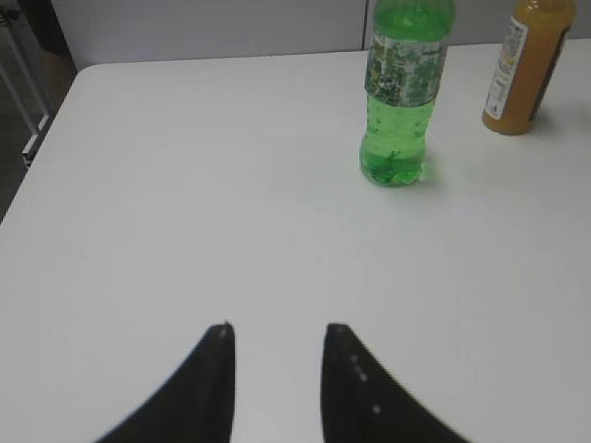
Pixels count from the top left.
Operator: Is the orange juice bottle at column 540, row 22 found to the left or right of the sprite bottle at column 411, row 27 in this wrist-cam image?
Robot: right
Operator: Which vertical direction in the image takes the gripper away from the sprite bottle at column 411, row 27, down or up?
Robot: down
Operator: To steer the gripper away from the orange juice bottle at column 540, row 22, which vertical direction in the image is correct?
Robot: down
